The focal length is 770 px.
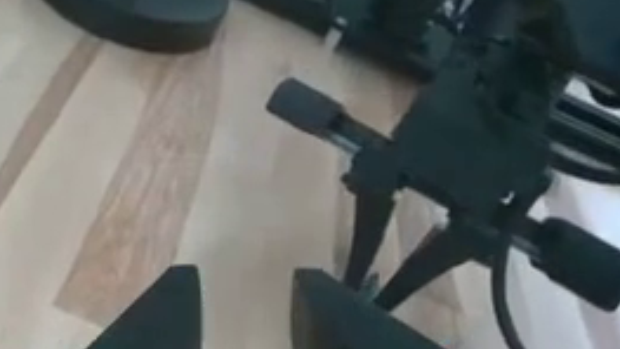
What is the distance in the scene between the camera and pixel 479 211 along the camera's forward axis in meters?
0.372

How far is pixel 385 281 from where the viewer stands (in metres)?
0.458

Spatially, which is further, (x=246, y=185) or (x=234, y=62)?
(x=234, y=62)

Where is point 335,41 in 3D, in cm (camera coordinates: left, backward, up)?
(-2.0, -68.0, 11.6)

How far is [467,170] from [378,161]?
0.142 ft

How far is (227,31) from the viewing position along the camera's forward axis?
61.1 cm

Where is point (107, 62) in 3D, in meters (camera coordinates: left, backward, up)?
(0.136, -0.497, 0.075)

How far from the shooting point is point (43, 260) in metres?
0.343

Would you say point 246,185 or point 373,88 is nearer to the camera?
point 246,185

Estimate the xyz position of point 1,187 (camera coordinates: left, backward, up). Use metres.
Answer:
(0.154, -0.364, -0.007)

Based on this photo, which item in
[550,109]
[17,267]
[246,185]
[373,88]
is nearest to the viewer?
[17,267]

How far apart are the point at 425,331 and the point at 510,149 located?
122 millimetres

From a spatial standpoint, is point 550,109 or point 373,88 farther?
point 373,88

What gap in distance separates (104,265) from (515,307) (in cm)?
26.6

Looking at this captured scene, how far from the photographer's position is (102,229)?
0.378 m

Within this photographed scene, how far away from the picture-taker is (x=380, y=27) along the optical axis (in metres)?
0.688

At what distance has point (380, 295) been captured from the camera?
16.50 inches

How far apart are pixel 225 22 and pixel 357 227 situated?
28.4 cm

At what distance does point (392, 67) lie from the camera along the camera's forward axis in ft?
2.291

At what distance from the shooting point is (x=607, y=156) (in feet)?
2.475

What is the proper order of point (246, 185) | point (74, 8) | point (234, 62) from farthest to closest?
point (234, 62) > point (74, 8) > point (246, 185)

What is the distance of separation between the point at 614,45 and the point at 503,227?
0.104 meters
